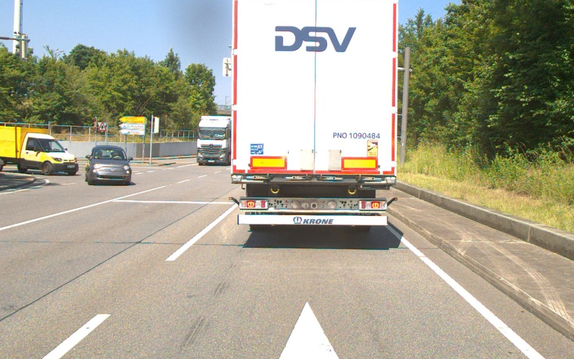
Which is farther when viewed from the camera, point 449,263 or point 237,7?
point 237,7

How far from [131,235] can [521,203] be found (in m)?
8.68

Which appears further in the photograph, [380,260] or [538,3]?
[538,3]

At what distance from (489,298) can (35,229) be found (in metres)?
8.81

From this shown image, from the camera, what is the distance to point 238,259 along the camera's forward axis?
376 inches

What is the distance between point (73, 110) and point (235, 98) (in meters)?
55.3

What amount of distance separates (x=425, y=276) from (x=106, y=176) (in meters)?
20.0

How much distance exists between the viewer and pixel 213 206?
59.5ft

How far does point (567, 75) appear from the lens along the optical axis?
677 inches

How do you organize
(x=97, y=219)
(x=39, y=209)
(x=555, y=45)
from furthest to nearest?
(x=555, y=45) → (x=39, y=209) → (x=97, y=219)

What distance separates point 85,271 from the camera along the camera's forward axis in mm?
8528

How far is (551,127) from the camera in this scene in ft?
60.0

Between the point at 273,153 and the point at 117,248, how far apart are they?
274 centimetres

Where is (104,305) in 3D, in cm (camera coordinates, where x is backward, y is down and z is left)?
(-664, 119, 180)

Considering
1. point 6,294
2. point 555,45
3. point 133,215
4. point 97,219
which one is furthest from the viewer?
point 555,45

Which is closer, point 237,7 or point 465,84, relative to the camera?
point 237,7

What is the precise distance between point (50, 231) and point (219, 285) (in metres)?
5.88

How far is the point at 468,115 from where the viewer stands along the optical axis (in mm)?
25928

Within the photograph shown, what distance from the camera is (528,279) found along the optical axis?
24.2 feet

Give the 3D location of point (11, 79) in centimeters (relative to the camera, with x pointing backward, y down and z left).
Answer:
(-5770, -825, 2376)

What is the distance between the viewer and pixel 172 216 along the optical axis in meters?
15.5

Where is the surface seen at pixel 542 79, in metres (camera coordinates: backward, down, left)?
(-18.16, -2.71, -7.27)

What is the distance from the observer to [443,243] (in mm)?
10517
